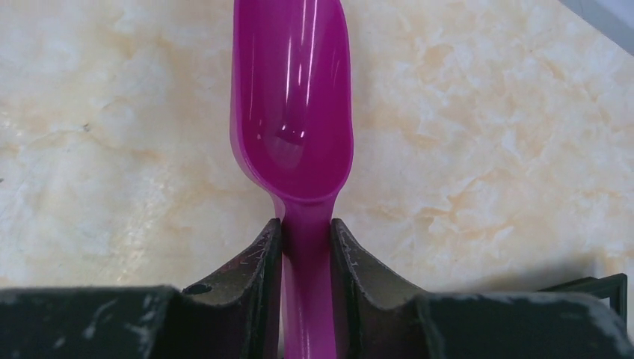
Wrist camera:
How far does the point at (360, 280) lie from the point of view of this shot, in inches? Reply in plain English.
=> Estimated at 3.2 inches.
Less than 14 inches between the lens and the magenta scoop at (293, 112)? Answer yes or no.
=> Yes
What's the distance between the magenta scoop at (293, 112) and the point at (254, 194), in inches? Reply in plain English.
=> Straight line: 2.1 inches.
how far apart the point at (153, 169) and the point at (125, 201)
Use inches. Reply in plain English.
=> Straight line: 0.9 inches.
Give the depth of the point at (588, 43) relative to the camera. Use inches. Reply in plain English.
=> I'd estimate 9.4 inches.
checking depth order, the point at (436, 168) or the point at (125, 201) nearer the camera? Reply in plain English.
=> It looks like the point at (125, 201) is nearer.
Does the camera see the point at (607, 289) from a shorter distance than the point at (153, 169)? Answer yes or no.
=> No
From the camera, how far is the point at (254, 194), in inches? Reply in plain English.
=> Estimated at 7.4 inches.
